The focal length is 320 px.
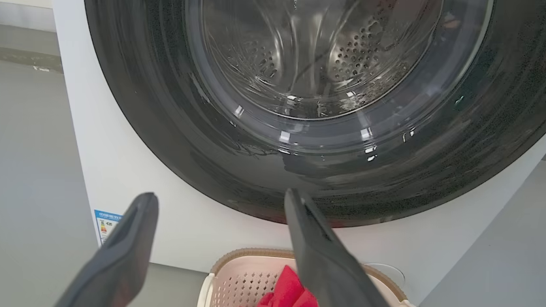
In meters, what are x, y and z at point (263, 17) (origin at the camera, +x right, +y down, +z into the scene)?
(-0.010, -0.140, 0.326)

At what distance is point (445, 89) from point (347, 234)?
23.1cm

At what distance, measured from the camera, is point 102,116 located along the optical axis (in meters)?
0.353

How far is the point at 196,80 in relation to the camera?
13.13 inches

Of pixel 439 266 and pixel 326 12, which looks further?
pixel 439 266

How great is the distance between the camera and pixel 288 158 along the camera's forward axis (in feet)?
1.242

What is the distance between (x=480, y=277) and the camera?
661 mm

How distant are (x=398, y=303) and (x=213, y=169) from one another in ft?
0.947

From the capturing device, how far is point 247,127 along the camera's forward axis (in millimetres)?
369

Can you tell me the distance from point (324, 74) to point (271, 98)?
6.3 cm

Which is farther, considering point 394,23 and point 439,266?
point 439,266

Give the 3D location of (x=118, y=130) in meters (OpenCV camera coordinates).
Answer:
(-0.189, -0.028, 0.369)

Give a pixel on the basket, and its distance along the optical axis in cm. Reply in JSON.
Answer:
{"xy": [232, 289], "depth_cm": 45.1}

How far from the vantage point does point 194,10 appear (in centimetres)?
30.6

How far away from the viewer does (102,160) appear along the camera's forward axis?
397mm

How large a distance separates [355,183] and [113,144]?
29.7 cm

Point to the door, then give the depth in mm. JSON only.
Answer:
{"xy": [533, 78], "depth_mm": 302}

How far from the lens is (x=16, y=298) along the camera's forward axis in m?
0.412
